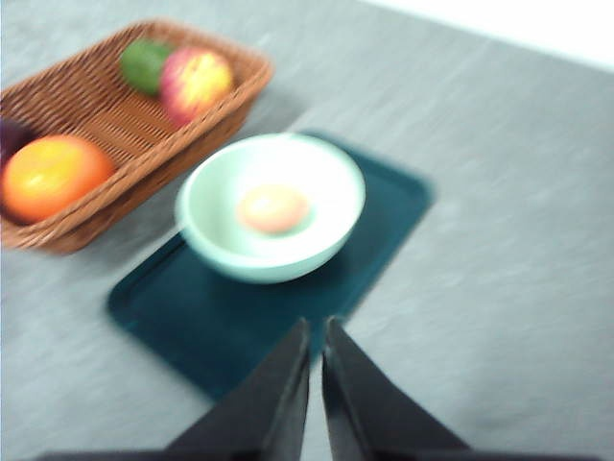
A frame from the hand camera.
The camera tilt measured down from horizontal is 51°.
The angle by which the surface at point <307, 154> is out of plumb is 29°.
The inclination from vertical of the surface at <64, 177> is 55°.
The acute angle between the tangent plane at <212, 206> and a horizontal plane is 63°.
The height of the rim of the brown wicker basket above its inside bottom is 0.06 m.
